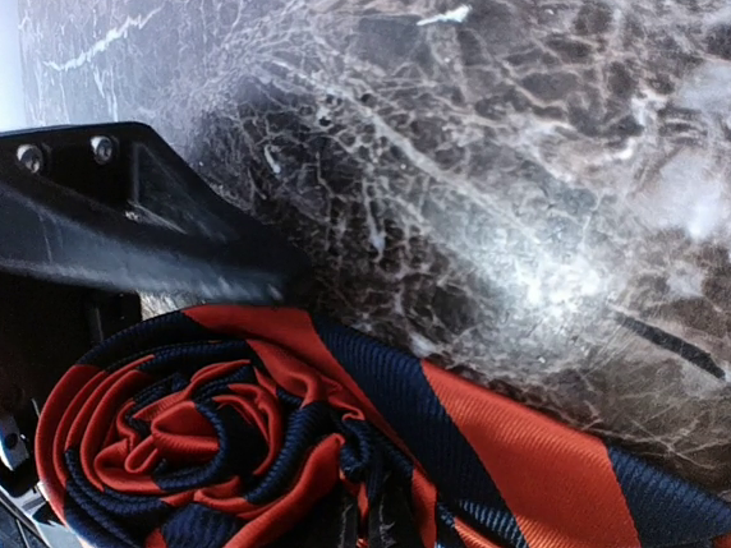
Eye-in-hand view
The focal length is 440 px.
Question: Which is at a greater distance from the camera, the point at (63,357) or the point at (288,45)?
Answer: the point at (63,357)

Question: Is the point at (150,427) at less than 50 millimetres from the camera? Yes or no?
Answer: no

Question: Give me the range from the camera to the point at (432,116). In millimeters, please. Spell it out.
Answer: sixty-one millimetres

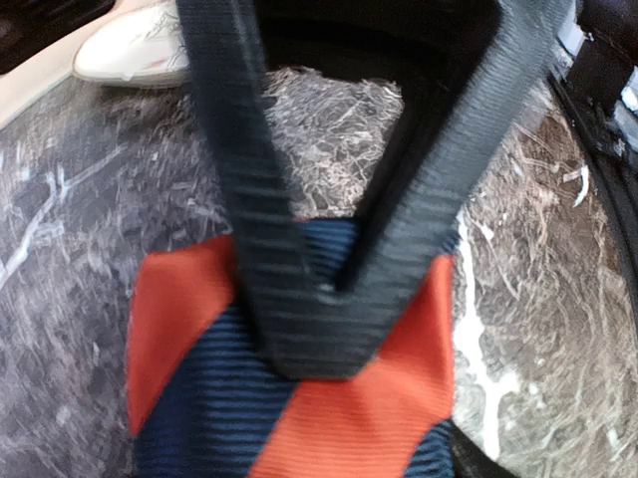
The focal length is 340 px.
Question: Which is at a greater distance from the camera, the point at (511,418) or the point at (152,46)?
Answer: the point at (152,46)

Question: Is the point at (527,237) at less than 300 millimetres from the camera? Yes or no?
Answer: yes

Question: Give me the range from the camera to the point at (153,76). In millimeters, please. Spell it out.
Answer: one hundred eighty-six millimetres

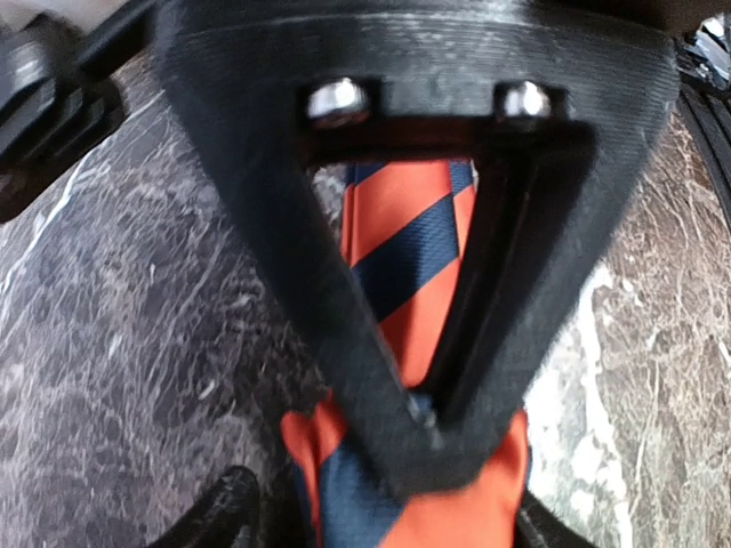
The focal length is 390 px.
Question: Which is at a greater distance from the camera, the point at (422,98) or the point at (224,456)?
Answer: the point at (224,456)

Question: Is the point at (192,246) at less than 64 millimetres from the camera? Yes or no?
Answer: no

Question: Give me the range from the camera to the point at (89,328). In millimeters, please. Spell it out.
Answer: one hundred twenty-one millimetres

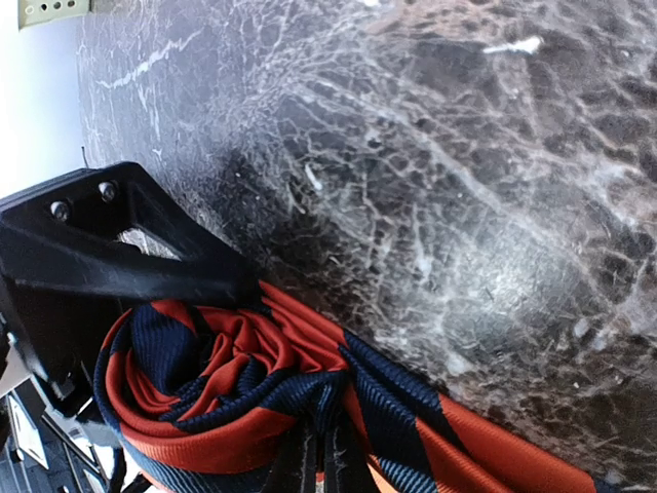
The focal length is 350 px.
Question: Which is at a greater distance from the camera, the point at (273,48) or the point at (80,213)?
Answer: the point at (80,213)

Question: Is the point at (408,298) at less than 90 millimetres from the camera? Yes or no?
Answer: yes

Question: Give me the range from the camera to the point at (266,301). In millimeters, please. Spell it out.
Answer: ninety-nine millimetres

